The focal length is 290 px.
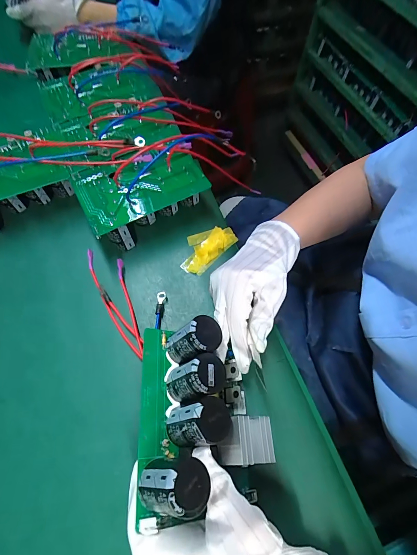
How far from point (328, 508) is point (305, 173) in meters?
1.537

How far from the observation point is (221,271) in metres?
0.304

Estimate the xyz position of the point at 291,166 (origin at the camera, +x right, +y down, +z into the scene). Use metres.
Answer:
(0.422, -0.565, 1.473)

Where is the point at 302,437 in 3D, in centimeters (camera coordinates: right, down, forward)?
(9.6, 16.2, 29.4)

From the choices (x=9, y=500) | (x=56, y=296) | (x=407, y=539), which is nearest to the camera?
(x=9, y=500)

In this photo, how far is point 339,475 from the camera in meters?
0.288

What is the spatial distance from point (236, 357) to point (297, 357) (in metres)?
0.173

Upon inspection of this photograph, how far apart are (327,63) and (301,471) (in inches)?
50.78

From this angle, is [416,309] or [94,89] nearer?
[416,309]

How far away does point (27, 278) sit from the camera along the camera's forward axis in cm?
38.2

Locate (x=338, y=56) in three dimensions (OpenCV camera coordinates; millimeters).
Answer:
(443, -757, 991)

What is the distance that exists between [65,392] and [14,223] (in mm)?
253

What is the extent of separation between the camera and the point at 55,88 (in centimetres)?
46.0

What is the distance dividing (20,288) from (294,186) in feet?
4.760

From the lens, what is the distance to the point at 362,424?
1.233ft

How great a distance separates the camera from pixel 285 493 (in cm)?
27.6

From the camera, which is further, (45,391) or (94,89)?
(94,89)

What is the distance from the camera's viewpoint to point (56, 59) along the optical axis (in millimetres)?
494

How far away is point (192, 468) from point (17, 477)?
21.1 cm

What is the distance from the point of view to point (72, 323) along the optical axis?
13.88 inches

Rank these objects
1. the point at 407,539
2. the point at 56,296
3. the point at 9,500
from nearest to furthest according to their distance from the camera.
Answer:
the point at 9,500
the point at 56,296
the point at 407,539

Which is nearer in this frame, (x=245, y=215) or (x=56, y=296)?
(x=56, y=296)

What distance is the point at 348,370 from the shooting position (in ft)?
1.257
